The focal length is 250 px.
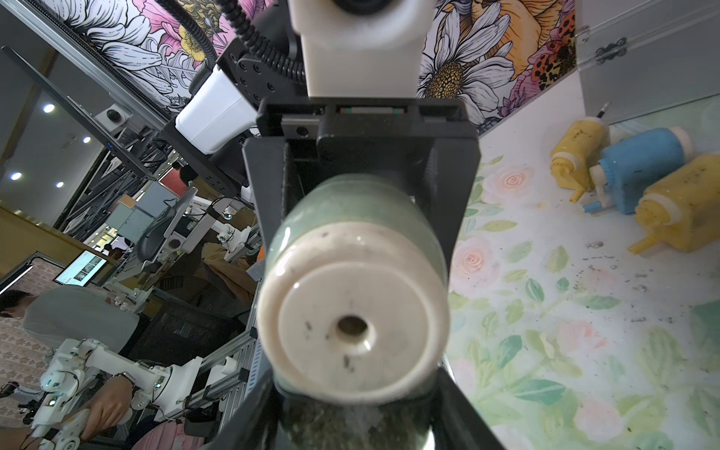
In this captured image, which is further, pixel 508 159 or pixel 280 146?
pixel 508 159

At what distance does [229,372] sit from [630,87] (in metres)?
1.021

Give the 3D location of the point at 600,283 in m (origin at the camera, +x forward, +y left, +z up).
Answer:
(0.317, -0.312, -0.057)

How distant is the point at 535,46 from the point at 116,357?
1.301 meters

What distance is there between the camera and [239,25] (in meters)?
0.152

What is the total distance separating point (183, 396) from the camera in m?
0.746

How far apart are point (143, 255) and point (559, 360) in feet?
2.291

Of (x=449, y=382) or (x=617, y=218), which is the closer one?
(x=449, y=382)

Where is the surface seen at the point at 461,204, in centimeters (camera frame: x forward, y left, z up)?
(11.0, -4.7, 1.2)

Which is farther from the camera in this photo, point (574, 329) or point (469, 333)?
point (469, 333)

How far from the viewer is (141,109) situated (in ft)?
1.903

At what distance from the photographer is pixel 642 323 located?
275 mm

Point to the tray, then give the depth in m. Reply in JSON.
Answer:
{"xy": [351, 426], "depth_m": 0.074}

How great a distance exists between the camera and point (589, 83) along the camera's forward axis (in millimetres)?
391

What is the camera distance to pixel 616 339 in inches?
11.08

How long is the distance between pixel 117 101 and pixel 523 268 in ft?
2.882

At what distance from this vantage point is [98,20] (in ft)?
1.654

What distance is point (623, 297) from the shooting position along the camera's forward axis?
29.7 centimetres
